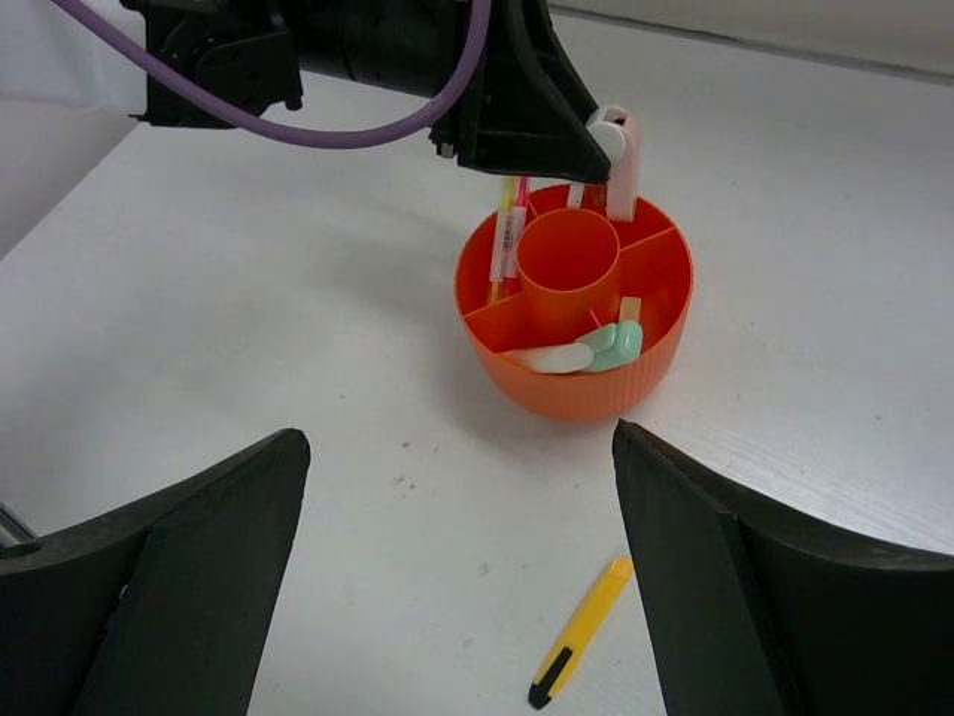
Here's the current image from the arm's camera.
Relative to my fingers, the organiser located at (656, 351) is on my right.
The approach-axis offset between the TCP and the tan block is 7.7 in.
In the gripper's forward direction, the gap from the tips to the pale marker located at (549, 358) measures 5.0 in.
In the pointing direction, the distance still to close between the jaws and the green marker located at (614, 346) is 4.8 in.
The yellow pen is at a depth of 13.9 in.
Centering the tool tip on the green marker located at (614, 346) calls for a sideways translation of 3.0 in right.
